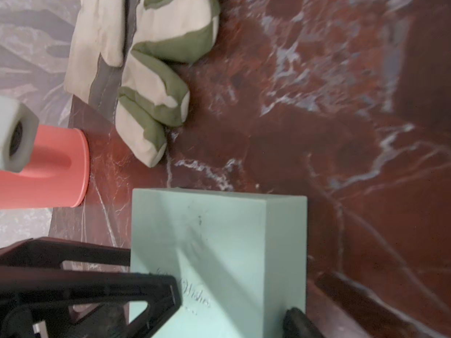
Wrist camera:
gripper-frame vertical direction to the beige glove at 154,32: up
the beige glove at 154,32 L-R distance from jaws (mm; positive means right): -36
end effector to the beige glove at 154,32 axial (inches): 5.6
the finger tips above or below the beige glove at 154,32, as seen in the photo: below
